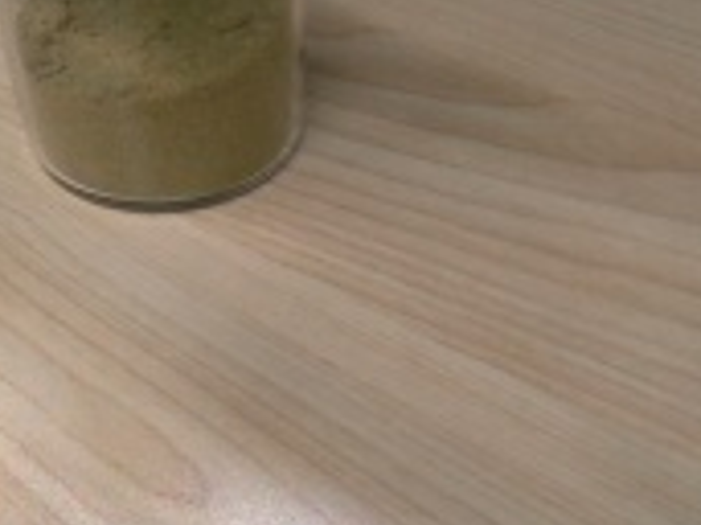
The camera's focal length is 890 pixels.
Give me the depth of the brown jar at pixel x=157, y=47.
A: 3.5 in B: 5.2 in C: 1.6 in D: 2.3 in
B
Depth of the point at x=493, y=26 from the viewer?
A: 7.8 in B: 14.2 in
A
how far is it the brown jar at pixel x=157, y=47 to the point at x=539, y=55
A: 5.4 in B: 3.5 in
B
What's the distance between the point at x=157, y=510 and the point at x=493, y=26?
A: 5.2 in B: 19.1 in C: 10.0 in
A
